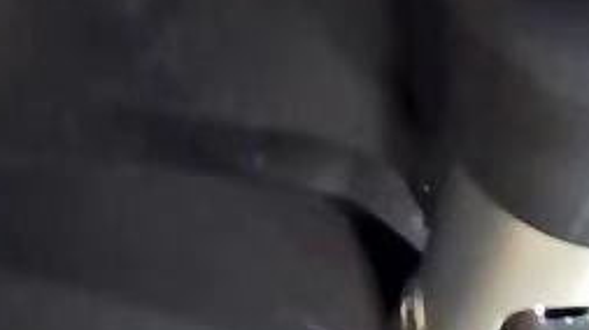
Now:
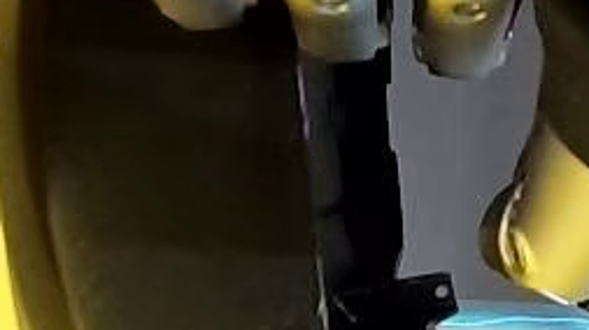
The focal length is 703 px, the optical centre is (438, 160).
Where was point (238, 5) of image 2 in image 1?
moved
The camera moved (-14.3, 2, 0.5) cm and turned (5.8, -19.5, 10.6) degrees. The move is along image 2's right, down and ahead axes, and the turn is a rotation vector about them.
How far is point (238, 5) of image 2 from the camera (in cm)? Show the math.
Same point in image 1: it moved, so can't triangulate
Estimated depth ≈ 10.3 cm
